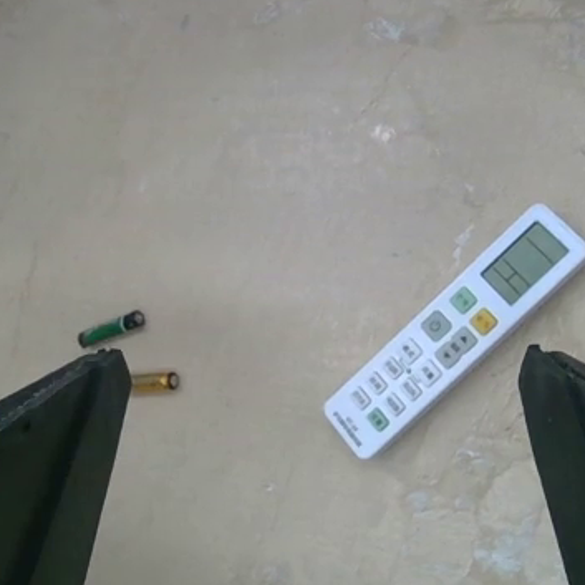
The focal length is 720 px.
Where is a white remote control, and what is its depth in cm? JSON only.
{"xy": [537, 254], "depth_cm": 33.8}
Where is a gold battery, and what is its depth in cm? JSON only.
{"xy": [151, 381], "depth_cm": 41.1}
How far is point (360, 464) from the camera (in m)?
0.366
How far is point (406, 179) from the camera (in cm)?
39.0
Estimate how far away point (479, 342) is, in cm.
33.8
